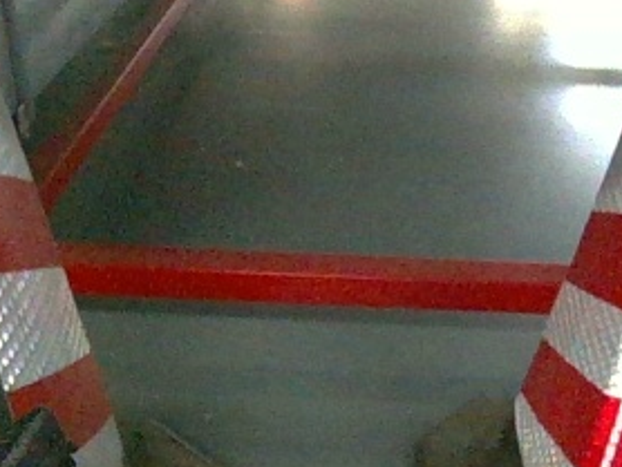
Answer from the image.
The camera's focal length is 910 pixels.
Pixel [166, 423] — depth?
90.0 centimeters.

Distance of pixel [10, 253] from the lens?
Estimated at 51.0 centimeters.

What's the range from the camera to pixel [495, 454]?
Roughly 81.7 centimeters from the viewpoint.

So how far away from us is pixel [614, 443] in this picture?
It's about 57.8 centimeters away.

Report the point-to-point distance between pixel [614, 443] and pixel [495, 454].
The distance is about 25.0 centimeters.

Please compute the straight-line distance between pixel [10, 253] and pixel [166, 423].
42.9 centimeters

